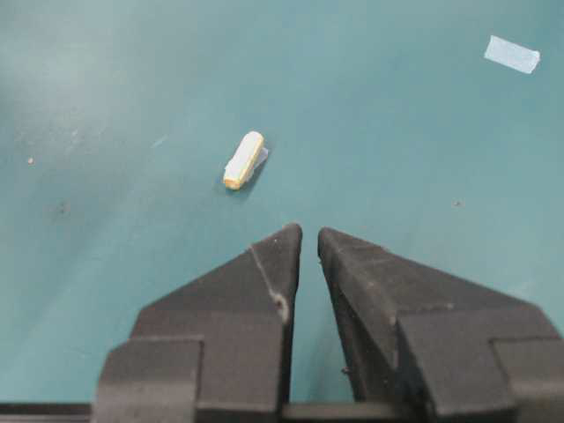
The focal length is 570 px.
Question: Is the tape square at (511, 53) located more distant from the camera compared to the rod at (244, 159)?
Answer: Yes

